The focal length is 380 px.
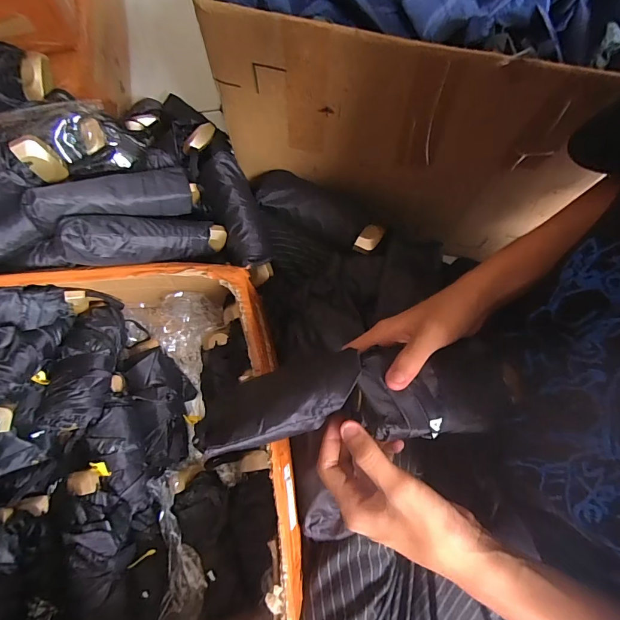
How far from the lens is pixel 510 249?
332mm

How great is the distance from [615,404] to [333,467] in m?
0.196

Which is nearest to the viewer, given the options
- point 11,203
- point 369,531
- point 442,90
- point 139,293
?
point 369,531

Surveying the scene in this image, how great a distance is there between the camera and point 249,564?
0.457m

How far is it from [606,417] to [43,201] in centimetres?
50.0

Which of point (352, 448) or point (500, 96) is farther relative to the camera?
point (500, 96)

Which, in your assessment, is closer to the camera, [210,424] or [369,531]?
[369,531]

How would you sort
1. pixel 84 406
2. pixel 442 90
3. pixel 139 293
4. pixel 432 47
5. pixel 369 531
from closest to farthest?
pixel 369 531
pixel 432 47
pixel 442 90
pixel 84 406
pixel 139 293

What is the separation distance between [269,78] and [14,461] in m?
0.492

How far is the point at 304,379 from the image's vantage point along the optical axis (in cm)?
31.7

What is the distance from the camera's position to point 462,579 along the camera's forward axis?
0.808 ft

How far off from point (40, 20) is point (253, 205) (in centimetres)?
34.2

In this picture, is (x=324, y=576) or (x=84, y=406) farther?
(x=84, y=406)

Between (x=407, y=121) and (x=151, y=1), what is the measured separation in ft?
2.362

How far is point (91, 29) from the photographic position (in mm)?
728

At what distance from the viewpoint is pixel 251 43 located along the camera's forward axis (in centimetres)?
34.7

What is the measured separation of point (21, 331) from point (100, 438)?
6.07 inches

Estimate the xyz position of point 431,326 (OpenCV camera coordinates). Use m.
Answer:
(0.094, 0.013, 0.294)

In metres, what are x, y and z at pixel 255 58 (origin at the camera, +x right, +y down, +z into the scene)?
(-0.051, -0.239, 0.361)

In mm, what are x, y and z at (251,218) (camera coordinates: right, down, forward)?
(-72, -112, 467)

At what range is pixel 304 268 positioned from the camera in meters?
0.497

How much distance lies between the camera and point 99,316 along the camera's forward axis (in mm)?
495

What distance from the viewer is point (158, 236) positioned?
41.5 centimetres
